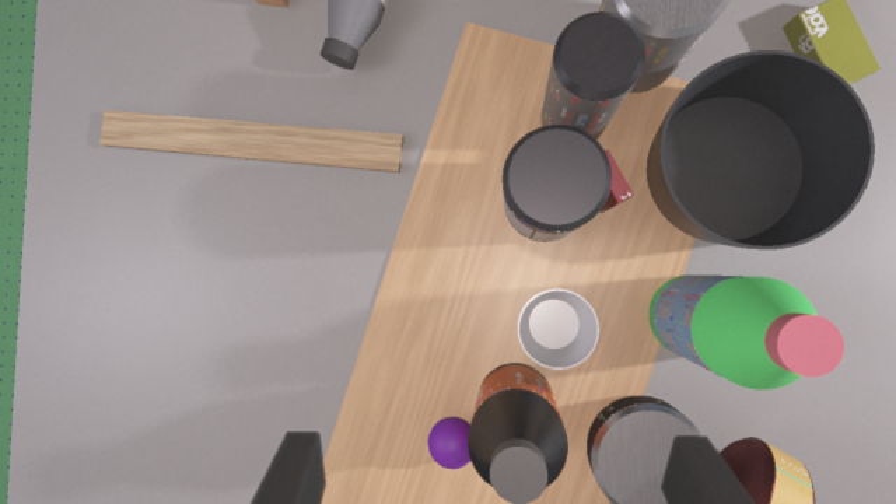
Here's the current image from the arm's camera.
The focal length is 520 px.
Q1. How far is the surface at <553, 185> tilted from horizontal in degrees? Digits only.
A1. 0

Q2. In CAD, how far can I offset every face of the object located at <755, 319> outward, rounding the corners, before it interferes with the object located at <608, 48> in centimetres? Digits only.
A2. 12.6

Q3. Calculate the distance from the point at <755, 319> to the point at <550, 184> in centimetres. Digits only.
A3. 13.3

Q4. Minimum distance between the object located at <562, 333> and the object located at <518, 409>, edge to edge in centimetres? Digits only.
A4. 1.0

